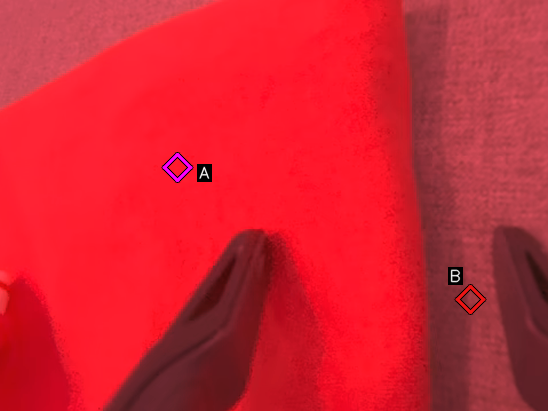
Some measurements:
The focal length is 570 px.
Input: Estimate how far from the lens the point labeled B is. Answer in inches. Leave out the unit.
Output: 3.7
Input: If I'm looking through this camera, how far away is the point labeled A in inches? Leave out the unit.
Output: 5.0
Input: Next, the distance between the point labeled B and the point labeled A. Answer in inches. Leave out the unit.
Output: 2.7
